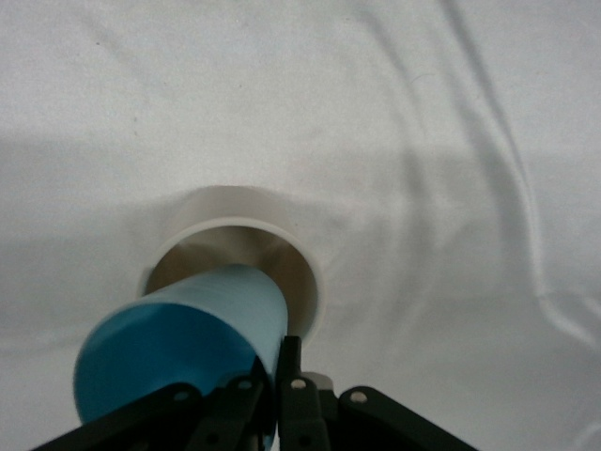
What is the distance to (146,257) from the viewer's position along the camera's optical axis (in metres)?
0.254

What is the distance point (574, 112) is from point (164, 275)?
1.115 feet

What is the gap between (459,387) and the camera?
346mm

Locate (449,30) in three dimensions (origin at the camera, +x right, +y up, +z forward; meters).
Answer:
(0.103, 0.141, 0.256)

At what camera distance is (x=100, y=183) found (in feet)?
0.770

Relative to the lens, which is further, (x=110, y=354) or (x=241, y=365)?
(x=241, y=365)

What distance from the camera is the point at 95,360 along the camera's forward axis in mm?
141

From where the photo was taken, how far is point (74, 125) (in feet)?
0.732

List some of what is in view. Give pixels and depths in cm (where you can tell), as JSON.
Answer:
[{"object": "white mug", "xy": [306, 273]}, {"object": "blue cup", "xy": [182, 351], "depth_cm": 19.6}]

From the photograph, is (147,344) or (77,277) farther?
(77,277)

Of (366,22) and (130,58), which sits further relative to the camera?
(366,22)

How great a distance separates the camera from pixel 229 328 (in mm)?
212

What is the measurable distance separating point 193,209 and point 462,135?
0.206 meters

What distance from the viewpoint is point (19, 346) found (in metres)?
0.250

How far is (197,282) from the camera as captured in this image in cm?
16.8

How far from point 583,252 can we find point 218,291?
34.2 cm

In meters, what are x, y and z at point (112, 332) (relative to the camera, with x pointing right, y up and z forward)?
(-0.080, -0.043, 0.151)

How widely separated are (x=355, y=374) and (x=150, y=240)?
20.4 centimetres
